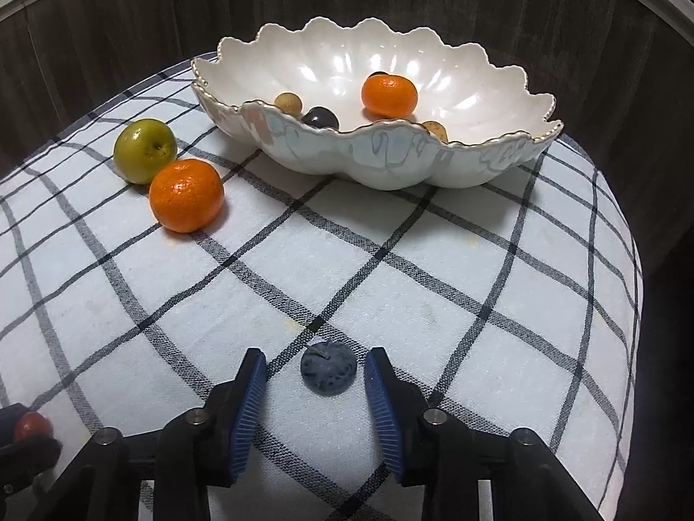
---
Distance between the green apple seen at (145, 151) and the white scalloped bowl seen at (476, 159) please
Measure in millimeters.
199

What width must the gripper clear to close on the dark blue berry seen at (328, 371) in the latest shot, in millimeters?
22

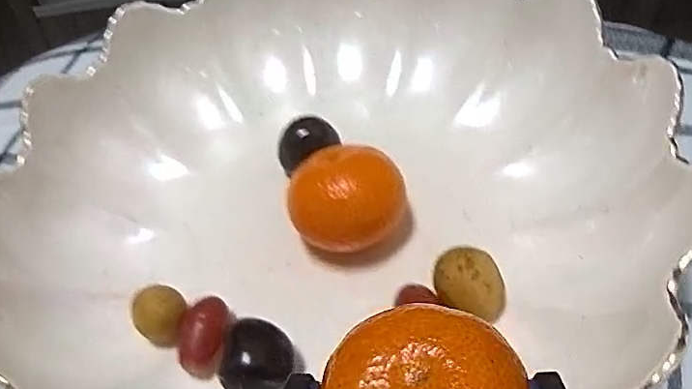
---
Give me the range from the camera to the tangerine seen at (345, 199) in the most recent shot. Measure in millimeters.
219

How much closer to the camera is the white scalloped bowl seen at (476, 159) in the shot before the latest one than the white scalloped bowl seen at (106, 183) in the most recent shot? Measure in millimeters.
118

